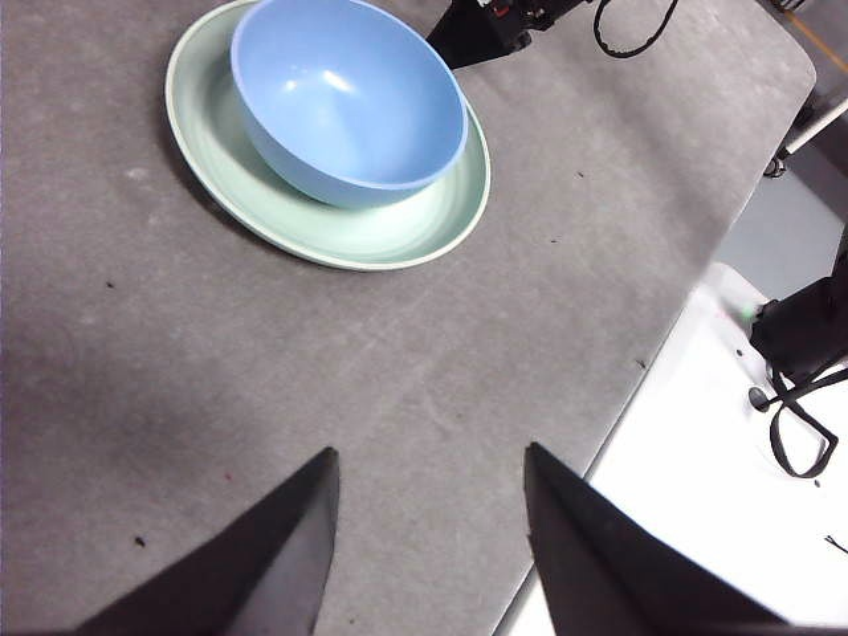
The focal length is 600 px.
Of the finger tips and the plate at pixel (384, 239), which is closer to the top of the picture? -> the plate at pixel (384, 239)
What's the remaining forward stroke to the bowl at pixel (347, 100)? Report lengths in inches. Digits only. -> 12.8
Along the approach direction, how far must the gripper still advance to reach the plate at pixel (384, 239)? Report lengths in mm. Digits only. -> 260
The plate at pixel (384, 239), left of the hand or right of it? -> left
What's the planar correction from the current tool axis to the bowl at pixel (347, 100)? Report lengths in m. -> left by 0.059 and up by 0.067
